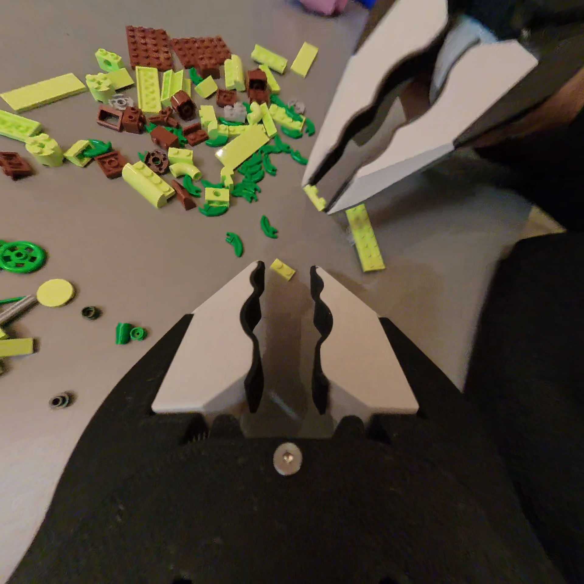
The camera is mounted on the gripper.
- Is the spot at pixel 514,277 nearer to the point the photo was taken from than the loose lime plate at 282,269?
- no
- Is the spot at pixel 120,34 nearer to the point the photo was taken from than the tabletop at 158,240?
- no
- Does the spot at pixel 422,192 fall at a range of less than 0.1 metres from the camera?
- no
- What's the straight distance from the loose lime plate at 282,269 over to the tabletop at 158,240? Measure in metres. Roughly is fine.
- around 0.08 metres
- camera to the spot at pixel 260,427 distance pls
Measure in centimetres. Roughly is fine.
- around 14 centimetres
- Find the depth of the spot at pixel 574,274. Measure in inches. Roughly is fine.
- around 7 inches
